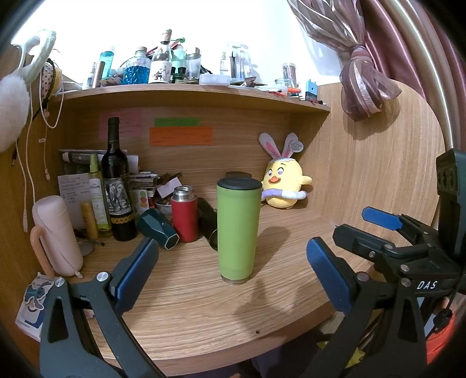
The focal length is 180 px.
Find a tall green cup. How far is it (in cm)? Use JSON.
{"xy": [237, 230], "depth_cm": 24.9}
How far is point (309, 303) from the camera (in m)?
0.233
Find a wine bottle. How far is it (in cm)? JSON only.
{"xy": [117, 183], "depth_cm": 33.3}
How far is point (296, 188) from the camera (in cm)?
57.0
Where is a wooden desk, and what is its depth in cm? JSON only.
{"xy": [186, 294], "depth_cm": 25.3}
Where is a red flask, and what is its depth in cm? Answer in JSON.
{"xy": [184, 214], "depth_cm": 37.9}
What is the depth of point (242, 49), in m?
0.485
